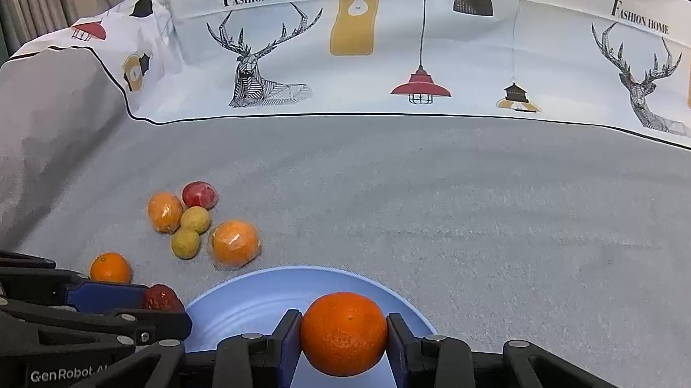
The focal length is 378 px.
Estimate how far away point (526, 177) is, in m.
0.349
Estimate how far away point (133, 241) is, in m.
0.328
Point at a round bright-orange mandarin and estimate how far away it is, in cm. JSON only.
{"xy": [344, 334], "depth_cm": 12.4}
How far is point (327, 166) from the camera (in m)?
0.387
